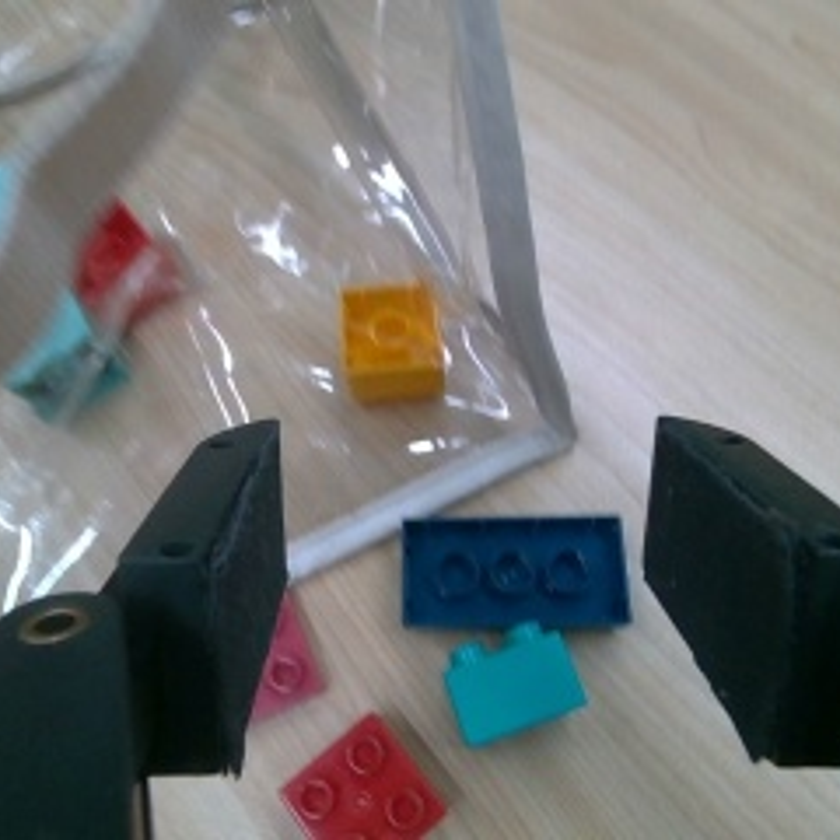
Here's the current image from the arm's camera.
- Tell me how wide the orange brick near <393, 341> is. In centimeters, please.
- Just about 3.3 cm.
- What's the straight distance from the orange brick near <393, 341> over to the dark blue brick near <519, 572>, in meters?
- Around 0.079 m.
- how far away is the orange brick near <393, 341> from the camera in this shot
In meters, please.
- It's about 0.237 m away.
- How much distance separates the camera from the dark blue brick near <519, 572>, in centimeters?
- It's roughly 22.0 cm from the lens.
